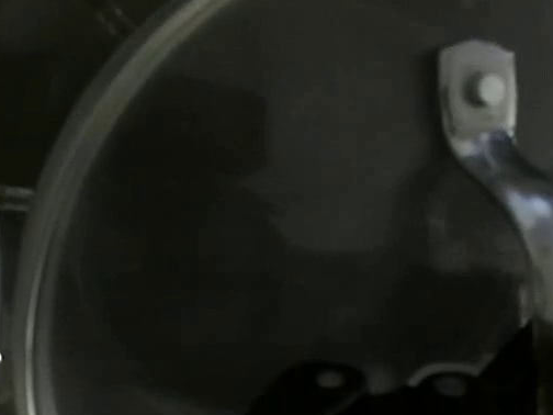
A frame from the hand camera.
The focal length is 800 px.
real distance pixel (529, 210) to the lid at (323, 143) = 4.2 cm.
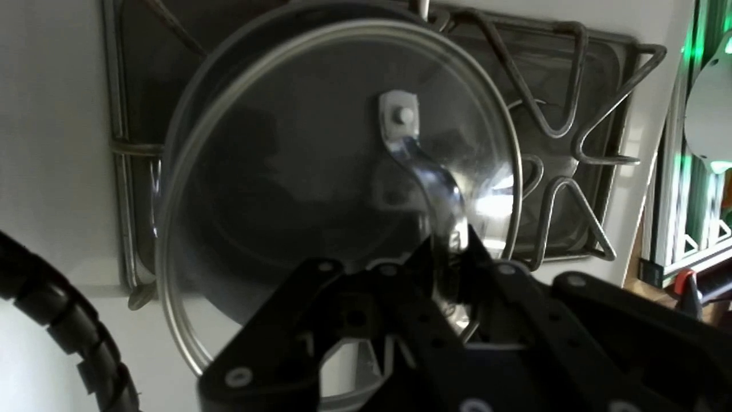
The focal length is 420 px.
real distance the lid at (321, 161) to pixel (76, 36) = 19.3 cm.
